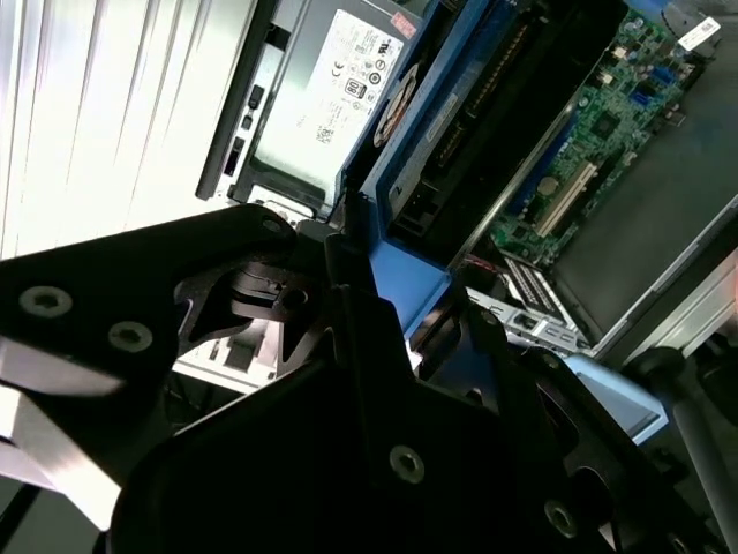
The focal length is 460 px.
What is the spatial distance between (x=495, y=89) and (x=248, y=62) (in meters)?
0.189

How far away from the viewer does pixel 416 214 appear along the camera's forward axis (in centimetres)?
12.7

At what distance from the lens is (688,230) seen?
0.338 metres

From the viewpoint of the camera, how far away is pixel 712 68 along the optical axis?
1.320 ft

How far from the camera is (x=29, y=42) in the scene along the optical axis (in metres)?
0.399

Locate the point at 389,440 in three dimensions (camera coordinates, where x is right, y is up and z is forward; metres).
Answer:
(0.003, -0.024, 0.067)

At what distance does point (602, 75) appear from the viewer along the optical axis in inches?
16.06

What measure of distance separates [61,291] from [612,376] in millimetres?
637

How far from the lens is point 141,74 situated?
1.359ft

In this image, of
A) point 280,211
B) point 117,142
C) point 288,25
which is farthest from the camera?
point 117,142

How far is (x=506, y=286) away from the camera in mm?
371

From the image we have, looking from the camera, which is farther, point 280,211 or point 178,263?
point 280,211

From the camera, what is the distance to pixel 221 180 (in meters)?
0.295

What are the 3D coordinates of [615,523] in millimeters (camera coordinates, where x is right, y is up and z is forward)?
(50, -50, 91)

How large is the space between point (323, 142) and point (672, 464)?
2.326m

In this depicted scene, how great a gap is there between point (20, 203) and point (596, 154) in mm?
595

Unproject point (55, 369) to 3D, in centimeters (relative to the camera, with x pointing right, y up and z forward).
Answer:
(-4.2, -1.3, 6.0)

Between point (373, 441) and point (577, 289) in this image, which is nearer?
point (373, 441)

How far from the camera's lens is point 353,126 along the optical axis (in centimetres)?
29.0

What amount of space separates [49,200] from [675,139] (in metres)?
0.620

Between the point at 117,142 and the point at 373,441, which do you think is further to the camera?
the point at 117,142

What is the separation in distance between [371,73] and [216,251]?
220 mm

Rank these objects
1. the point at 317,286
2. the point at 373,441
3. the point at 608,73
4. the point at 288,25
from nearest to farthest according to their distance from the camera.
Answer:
the point at 373,441 < the point at 317,286 < the point at 288,25 < the point at 608,73
